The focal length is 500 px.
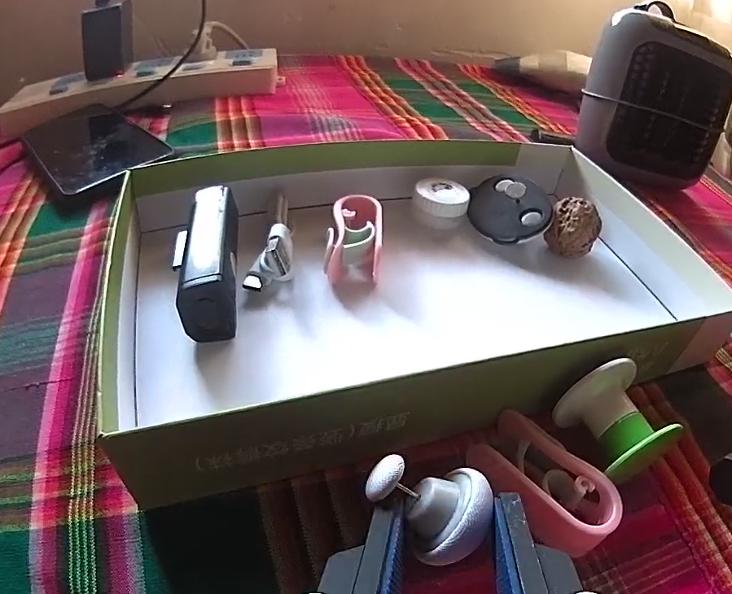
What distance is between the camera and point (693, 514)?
0.133 metres

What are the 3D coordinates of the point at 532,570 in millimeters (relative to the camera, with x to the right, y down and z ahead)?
(29, 49, 77)

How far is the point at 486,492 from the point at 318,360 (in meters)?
0.082

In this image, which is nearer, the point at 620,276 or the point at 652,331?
the point at 652,331

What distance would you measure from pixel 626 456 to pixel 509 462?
0.114 feet

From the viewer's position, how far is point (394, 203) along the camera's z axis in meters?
0.259

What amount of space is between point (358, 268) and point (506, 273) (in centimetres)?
6.8

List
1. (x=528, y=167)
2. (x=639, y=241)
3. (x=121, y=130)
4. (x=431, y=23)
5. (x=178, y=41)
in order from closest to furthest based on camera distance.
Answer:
(x=639, y=241), (x=528, y=167), (x=121, y=130), (x=178, y=41), (x=431, y=23)

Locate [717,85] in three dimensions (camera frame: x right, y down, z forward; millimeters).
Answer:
(244, -170, 279)

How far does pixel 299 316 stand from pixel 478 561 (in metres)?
0.109

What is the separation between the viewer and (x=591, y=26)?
1.885ft

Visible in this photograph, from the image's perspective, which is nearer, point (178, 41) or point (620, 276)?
point (620, 276)

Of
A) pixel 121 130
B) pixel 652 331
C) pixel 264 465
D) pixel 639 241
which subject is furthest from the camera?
pixel 121 130

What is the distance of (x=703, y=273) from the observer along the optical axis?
192 mm

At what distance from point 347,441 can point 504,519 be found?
0.050 meters

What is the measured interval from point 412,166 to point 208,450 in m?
0.182

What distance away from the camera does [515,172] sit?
0.274 metres

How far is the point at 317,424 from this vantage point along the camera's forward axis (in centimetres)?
12.4

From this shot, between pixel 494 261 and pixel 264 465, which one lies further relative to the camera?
pixel 494 261

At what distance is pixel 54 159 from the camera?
27.4 cm

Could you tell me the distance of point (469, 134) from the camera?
355mm

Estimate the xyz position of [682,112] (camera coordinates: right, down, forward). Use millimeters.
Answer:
(219, -145, 294)

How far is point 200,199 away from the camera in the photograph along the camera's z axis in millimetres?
200
